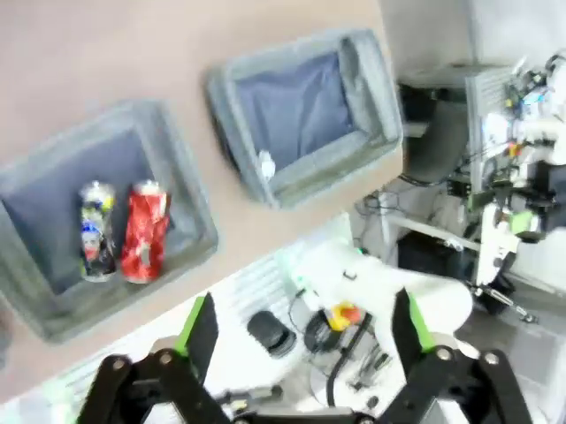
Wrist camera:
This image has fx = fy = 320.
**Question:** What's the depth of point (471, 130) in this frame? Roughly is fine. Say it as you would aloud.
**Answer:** one hundred thirty centimetres

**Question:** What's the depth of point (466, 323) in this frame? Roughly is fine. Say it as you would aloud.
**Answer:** two hundred ninety-seven centimetres

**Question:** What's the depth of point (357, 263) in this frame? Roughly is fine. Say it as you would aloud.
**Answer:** sixty-eight centimetres

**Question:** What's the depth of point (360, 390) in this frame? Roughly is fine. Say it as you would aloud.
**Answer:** ninety-seven centimetres

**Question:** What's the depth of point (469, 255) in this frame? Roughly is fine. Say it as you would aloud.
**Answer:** two hundred forty centimetres

